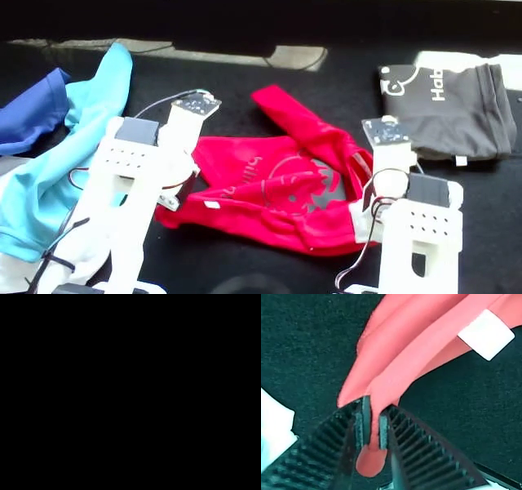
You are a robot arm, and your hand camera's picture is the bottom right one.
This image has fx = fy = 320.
[request] Could you tell me how far apart the surface at x=467, y=377 and the surface at x=458, y=326 really are?
[reply] roughly 5.0 cm
[request] The surface at x=506, y=399 is how far from the camera?
[reply] roughly 19.1 cm
[request] Between the surface at x=458, y=326 and the surface at x=432, y=460, what's closest to the camera?
[reply] the surface at x=432, y=460
